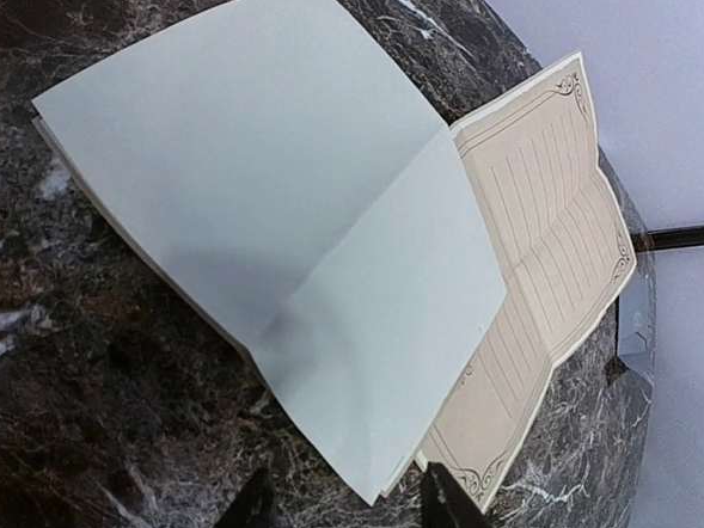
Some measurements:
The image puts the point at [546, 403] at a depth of 25.7 centimeters.
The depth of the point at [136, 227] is 10.2 centimeters.
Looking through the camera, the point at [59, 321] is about 8.7 centimeters away.
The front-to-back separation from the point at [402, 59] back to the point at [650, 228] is 48.3 centimeters.
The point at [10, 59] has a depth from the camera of 7.8 centimeters.
